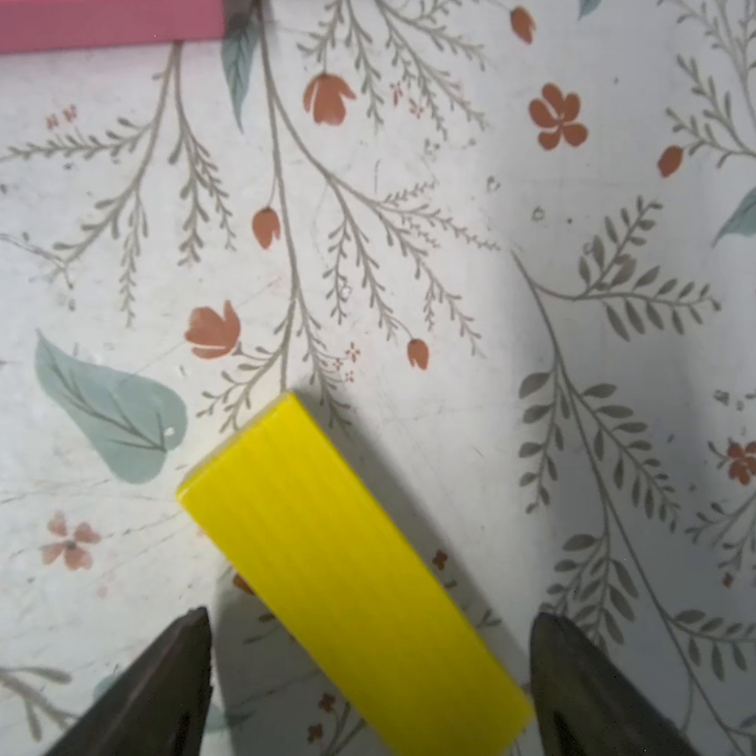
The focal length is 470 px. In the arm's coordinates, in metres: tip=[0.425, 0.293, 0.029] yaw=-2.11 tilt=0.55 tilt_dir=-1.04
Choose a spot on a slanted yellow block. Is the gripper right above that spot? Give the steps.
Slanted yellow block: at (351, 586)
Spot straight below the gripper: (376, 633)
Error right in the image: about -0.005 m
Error up in the image: about 0.010 m
Image right, in the arm's axes = (cos(yaw), sin(yaw)) = (cos(-2.11), sin(-2.11)) = (-0.513, -0.858)
Image up, in the arm's axes = (-sin(yaw), cos(yaw)) = (0.858, -0.513)
Move = error right * image right + error up * image up = -0.005 * (-0.513, -0.858) + 0.010 * (0.858, -0.513) = (0.011, -0.001) m
Target = tip + move = (0.425, 0.293) + (0.011, -0.001) = (0.436, 0.292) m
Length of the move = sqrt(0.011^2 + (-0.001)^2) = 0.011 m
Lined up (within 0.02 m)? 0.011 < 0.02, so yes
